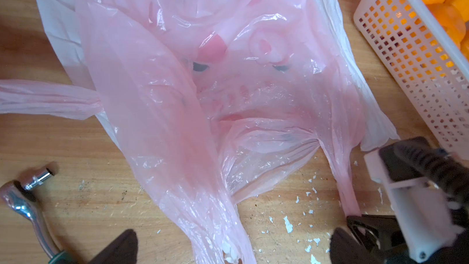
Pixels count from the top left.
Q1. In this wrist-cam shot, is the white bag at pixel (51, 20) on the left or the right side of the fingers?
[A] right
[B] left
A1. B

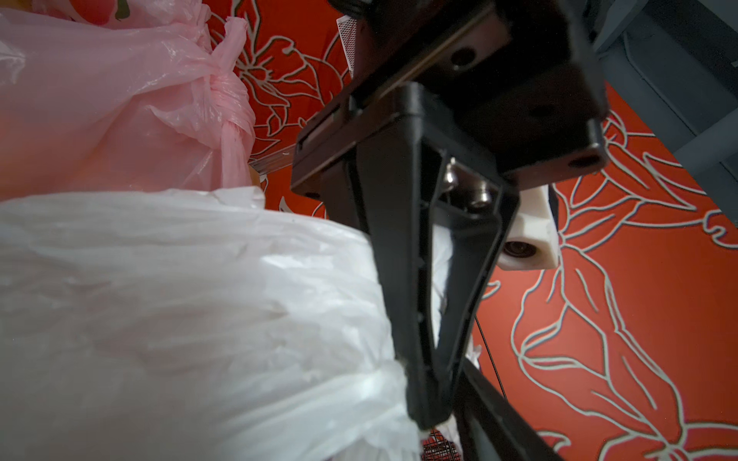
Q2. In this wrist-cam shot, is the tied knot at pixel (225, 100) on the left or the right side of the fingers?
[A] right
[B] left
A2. B

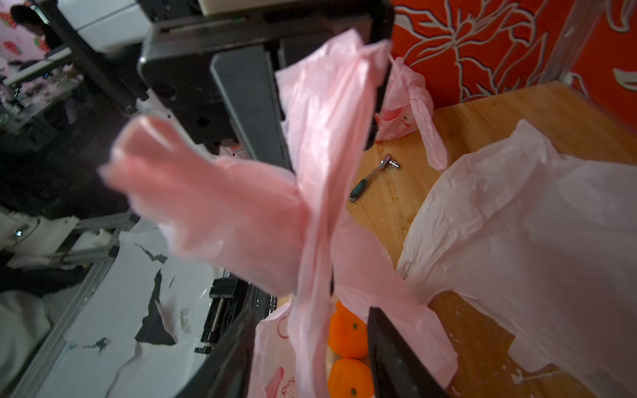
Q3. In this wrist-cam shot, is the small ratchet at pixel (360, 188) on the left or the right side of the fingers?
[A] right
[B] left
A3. A

